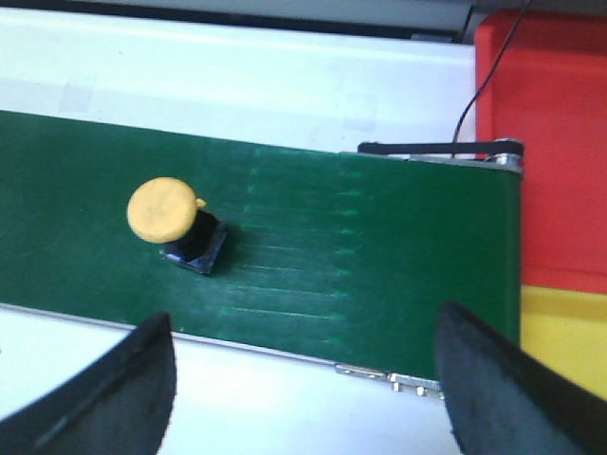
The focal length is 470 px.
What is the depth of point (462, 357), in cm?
9.8
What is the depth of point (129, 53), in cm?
47.9
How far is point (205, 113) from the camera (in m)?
0.45
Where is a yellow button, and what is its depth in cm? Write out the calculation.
Position in the image: (163, 206)
Edge pixels: (137, 235), (187, 185)
Size in pixels = √((187 − 137)² + (235 − 185)²) = 71 px
Real size ≈ 3.6 cm
Distance from the camera = focal length × real size ÷ size in pixels = 470 × 3.6 ÷ 71 = 23.8 cm
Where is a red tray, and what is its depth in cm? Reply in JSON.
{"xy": [544, 99], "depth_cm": 42.4}
